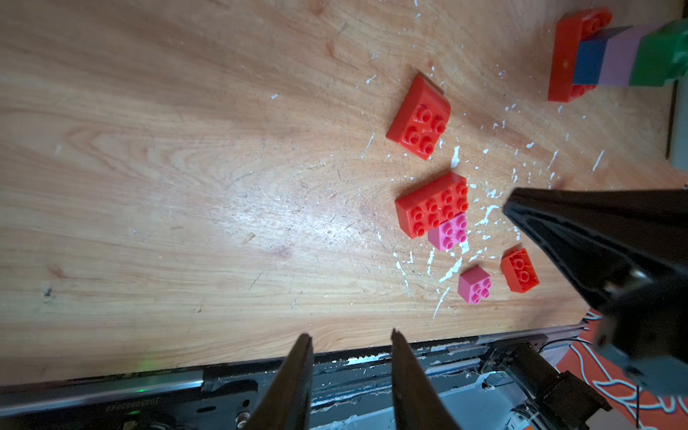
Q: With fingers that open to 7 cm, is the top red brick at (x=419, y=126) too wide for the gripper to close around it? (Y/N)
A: N
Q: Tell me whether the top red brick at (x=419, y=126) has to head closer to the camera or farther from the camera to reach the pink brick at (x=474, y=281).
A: farther
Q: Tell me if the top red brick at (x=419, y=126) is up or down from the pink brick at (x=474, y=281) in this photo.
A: up
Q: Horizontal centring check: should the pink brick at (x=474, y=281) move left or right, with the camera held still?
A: left
